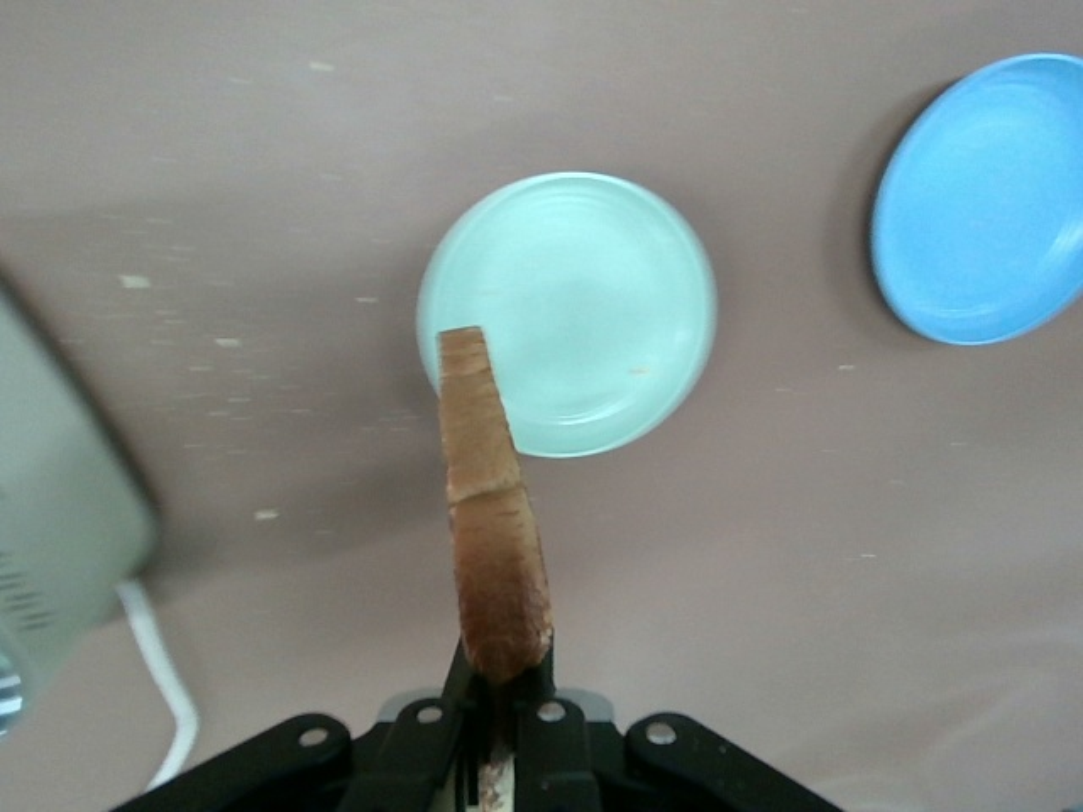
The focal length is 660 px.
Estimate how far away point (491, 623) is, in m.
0.130
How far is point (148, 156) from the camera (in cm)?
39.4
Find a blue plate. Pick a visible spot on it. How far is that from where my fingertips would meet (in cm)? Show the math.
Where the fingertips would meet: at (505, 661), depth ≈ 16.4 cm
Blue plate: at (978, 202), depth ≈ 47.4 cm
Forward = object depth − fingertip depth = 47.4 − 16.4 = 31.0 cm
Right of the fingertips ≈ 32.5 cm
Down from the fingertips ≈ -21.6 cm
Straight-line distance = √(forward² + right² + down²) = √(31.0² + 32.5² + (-21.6)²) = 49.8 cm
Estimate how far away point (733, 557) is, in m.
0.574
